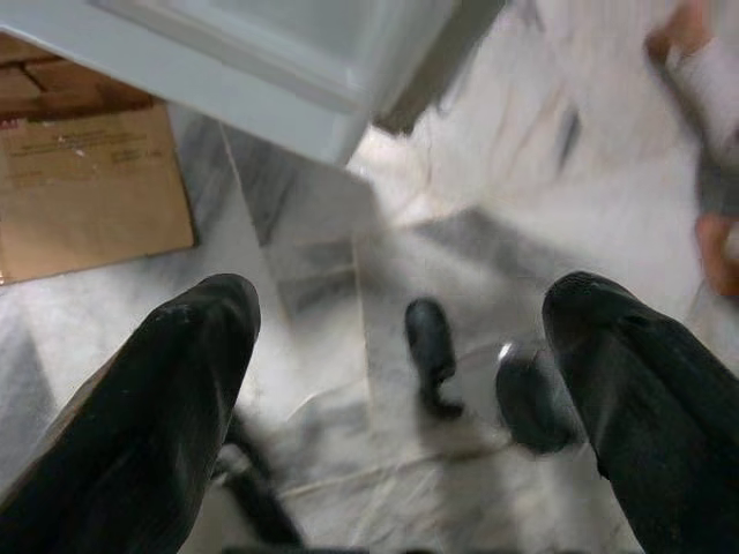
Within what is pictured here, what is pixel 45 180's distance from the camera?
2.003ft

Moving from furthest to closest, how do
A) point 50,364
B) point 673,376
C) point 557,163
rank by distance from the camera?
1. point 557,163
2. point 50,364
3. point 673,376

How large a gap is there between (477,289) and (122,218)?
51.8 cm

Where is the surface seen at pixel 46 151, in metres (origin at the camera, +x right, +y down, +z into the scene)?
(-0.425, -0.168, 0.611)

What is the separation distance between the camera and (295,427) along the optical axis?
2.173 ft

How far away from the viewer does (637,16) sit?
0.84 metres

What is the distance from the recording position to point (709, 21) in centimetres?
86.7

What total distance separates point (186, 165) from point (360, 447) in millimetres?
468

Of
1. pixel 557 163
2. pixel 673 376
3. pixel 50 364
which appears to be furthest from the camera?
pixel 557 163

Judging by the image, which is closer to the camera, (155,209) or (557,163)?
(155,209)

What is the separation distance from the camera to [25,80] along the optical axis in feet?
1.68

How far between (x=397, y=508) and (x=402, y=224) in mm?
418

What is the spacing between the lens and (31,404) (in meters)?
0.60

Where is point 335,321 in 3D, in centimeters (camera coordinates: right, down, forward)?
(-5.4, 6.0, 68.2)

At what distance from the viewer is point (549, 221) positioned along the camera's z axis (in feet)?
2.53

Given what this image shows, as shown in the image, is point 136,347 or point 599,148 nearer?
point 136,347

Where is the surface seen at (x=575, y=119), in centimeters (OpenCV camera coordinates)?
(34.5, -27.4, 79.6)

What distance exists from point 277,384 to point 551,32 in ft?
2.39

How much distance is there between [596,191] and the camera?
2.626 ft

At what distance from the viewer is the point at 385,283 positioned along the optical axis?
0.70 metres

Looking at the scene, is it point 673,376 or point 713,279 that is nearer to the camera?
point 673,376

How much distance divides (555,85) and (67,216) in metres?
0.77

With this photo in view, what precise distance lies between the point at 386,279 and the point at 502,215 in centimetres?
22.0
